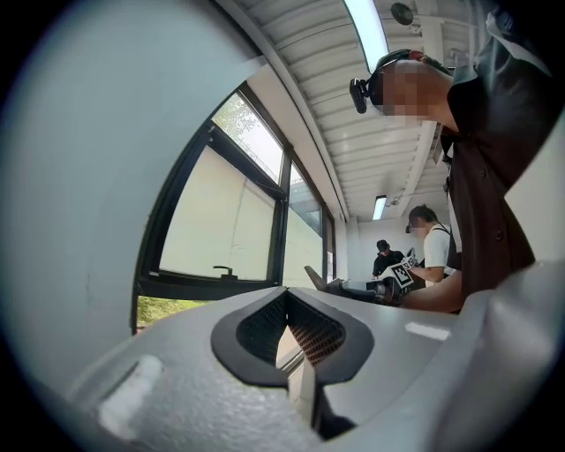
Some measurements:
**Question:** Given the spot at (305, 203) and the spot at (244, 201), return the one closer to the camera.
**Answer:** spot at (244, 201)

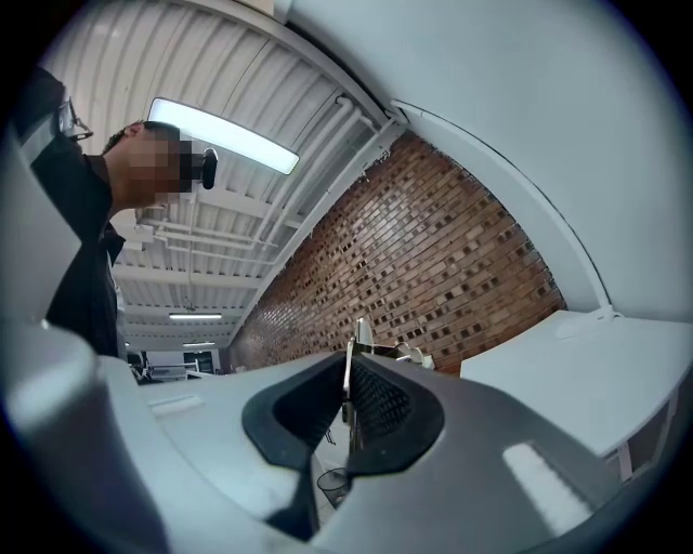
**Question:** Given the spot at (293, 130) and the spot at (229, 253), return the one closer to the camera.
**Answer:** spot at (293, 130)

